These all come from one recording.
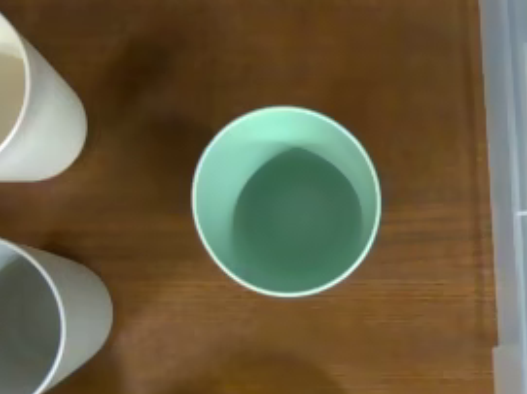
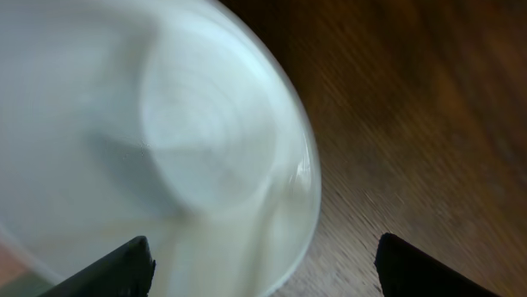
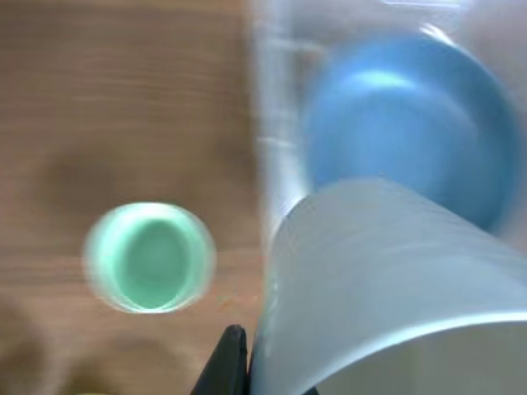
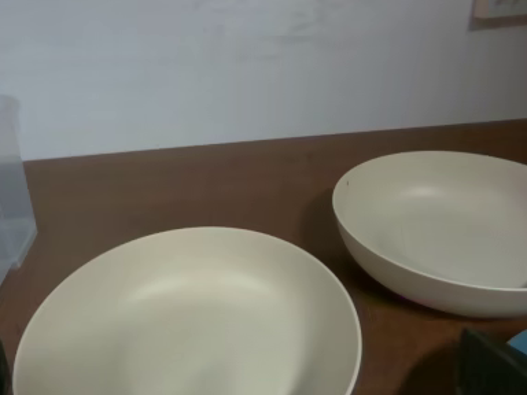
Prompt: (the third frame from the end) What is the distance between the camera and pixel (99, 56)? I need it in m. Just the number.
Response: 0.119

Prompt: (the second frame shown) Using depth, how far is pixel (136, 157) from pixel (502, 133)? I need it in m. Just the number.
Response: 0.160

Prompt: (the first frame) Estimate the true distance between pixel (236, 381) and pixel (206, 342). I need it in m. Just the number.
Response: 0.026

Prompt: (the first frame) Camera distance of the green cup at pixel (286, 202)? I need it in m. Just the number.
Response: 0.340

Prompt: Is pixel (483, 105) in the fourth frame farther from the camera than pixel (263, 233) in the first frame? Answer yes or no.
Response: yes

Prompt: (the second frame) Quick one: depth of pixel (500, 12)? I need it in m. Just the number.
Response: 0.093

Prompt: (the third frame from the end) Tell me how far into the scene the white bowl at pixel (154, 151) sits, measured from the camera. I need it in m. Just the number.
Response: 0.135

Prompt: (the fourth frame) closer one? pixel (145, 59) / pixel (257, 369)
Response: pixel (257, 369)

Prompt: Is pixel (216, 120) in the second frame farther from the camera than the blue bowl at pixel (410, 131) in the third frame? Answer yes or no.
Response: no

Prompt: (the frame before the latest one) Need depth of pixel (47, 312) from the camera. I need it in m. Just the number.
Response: 0.352

